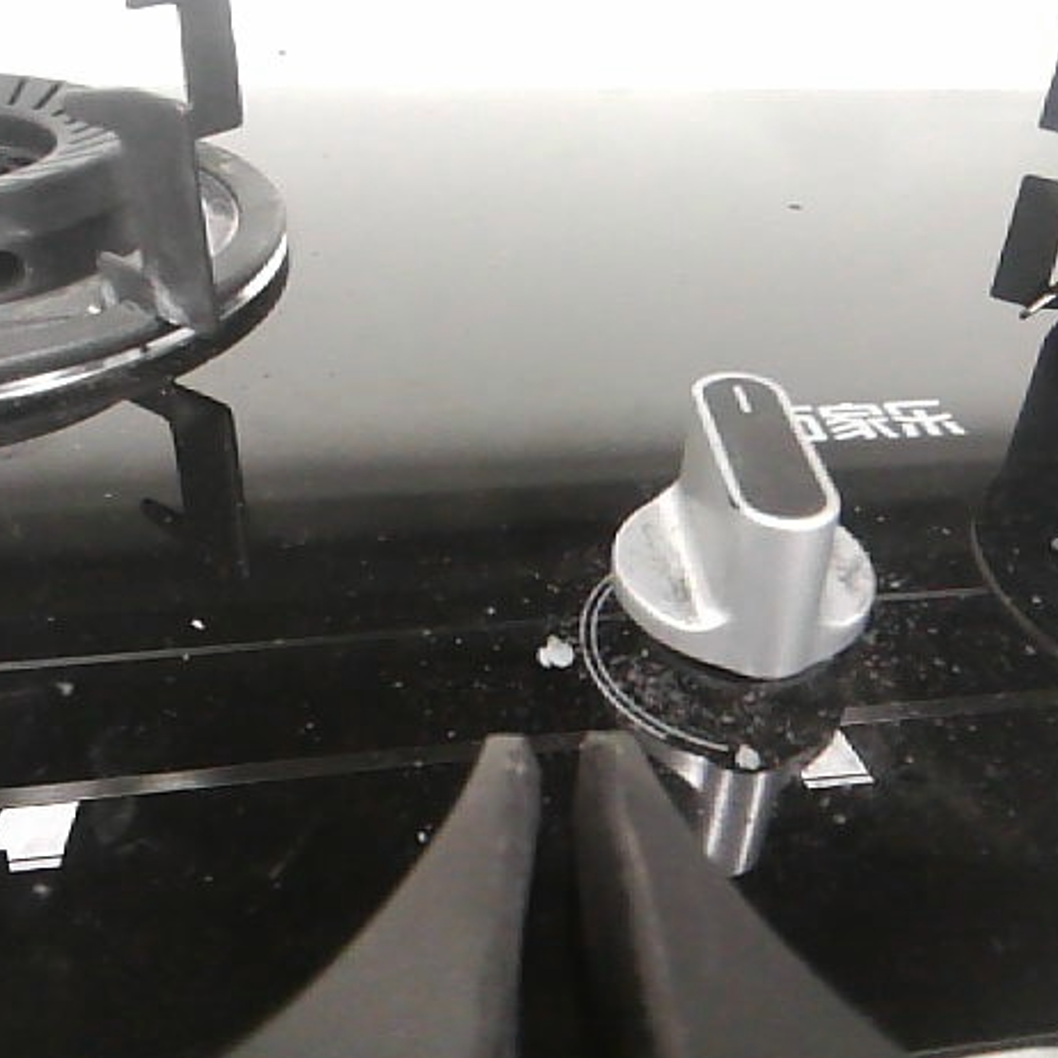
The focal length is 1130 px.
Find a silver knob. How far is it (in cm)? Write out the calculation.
Position in the image: (736, 566)
Edges: (701, 657), (809, 445)
Apparent size = √((809 - 701)² + (657 - 445)²) = 238 px
Physical size ≈ 3.7 cm
Distance = focal length × physical size / apparent size = 1130 × 3.7 / 238 = 17.6 cm
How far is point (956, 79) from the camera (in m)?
0.602
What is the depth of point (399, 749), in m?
0.182
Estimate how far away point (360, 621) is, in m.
0.208
